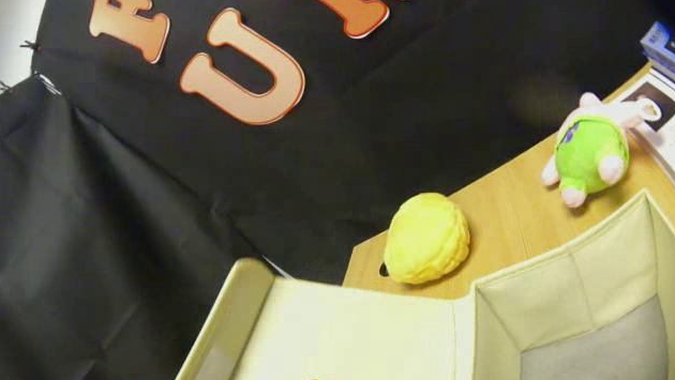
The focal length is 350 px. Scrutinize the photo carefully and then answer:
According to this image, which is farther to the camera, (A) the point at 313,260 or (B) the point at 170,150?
(A) the point at 313,260

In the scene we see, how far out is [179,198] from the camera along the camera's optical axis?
93.2 cm

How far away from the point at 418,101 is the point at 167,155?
0.726 m

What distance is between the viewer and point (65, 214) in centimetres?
73.6

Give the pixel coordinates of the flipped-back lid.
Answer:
(324, 369)

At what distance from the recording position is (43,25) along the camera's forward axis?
73.5 cm

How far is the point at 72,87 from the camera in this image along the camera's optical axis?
2.863ft

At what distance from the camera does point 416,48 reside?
654mm

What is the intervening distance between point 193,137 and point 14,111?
65.8 cm

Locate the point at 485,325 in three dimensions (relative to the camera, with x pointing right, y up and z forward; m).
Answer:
(0.139, -0.123, 0.268)

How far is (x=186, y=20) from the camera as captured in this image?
0.701 meters

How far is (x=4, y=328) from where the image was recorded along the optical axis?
504 mm

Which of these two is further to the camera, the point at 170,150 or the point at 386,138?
the point at 170,150

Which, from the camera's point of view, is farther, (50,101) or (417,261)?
(50,101)

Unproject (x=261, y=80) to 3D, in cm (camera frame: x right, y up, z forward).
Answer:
(-15.7, 29.5, 77.2)

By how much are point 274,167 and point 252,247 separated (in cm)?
31.6

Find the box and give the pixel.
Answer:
(585, 378)

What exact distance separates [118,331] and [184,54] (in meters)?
0.838

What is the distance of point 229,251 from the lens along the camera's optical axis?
96.1 centimetres
